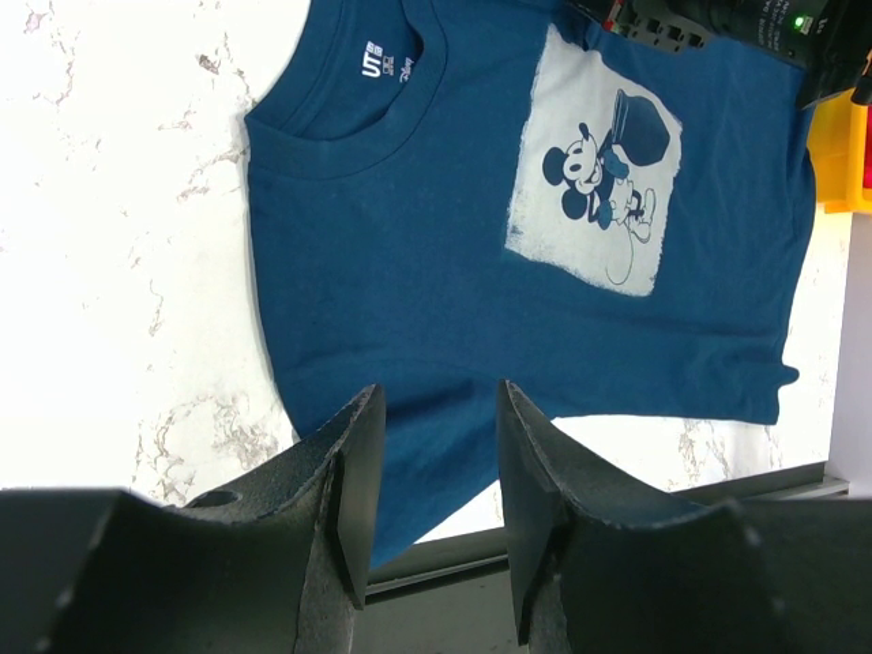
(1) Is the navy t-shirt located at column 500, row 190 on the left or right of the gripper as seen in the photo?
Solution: right
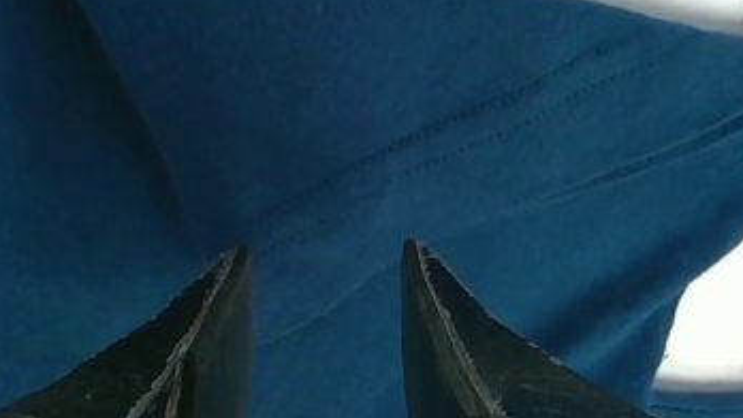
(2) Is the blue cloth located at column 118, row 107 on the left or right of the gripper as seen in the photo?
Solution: left
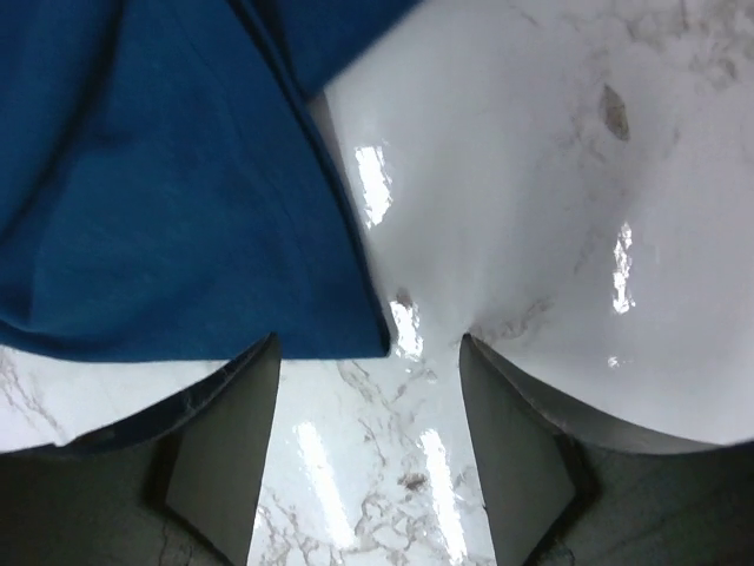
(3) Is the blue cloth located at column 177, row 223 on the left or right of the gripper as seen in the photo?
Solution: left
